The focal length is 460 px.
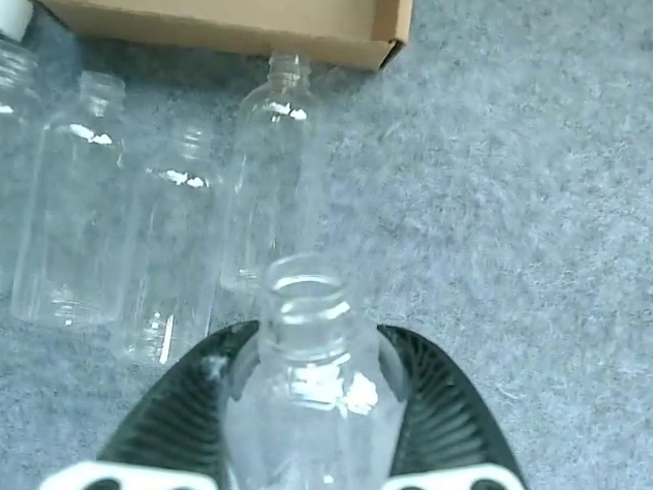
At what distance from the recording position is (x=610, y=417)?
262 millimetres

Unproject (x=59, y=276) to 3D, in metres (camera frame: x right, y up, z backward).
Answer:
(-0.131, -0.016, -0.234)

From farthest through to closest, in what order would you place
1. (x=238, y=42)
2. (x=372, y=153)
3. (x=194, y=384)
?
(x=372, y=153) > (x=238, y=42) > (x=194, y=384)

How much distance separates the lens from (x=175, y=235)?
0.236 m

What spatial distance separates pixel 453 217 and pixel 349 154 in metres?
0.064

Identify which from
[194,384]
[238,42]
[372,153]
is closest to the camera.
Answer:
[194,384]

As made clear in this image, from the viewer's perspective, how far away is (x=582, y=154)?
24.8 cm

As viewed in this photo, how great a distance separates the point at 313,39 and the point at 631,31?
17.7 centimetres

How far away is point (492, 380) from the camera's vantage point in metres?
0.255

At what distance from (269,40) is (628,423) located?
0.283 m

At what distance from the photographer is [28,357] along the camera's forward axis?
236 millimetres

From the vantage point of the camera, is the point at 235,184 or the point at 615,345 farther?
the point at 615,345

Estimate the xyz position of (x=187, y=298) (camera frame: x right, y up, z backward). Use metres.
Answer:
(-0.071, -0.027, -0.239)

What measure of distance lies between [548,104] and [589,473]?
21.0cm

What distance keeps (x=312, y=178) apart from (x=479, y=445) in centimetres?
17.6

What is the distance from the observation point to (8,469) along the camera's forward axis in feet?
0.784

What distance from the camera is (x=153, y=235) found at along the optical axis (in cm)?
23.6

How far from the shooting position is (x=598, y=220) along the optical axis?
9.90 inches

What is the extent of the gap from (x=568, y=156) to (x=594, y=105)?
3.0 cm

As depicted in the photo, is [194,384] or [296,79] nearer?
[194,384]

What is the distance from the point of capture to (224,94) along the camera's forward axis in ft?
0.765

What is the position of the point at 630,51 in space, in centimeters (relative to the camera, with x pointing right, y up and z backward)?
(16.3, 10.4, -24.6)
